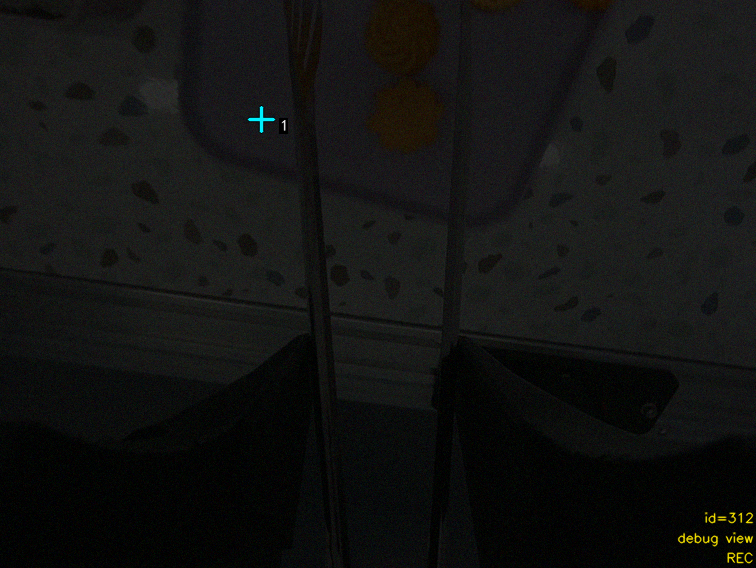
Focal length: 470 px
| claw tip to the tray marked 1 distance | 20.3cm. |
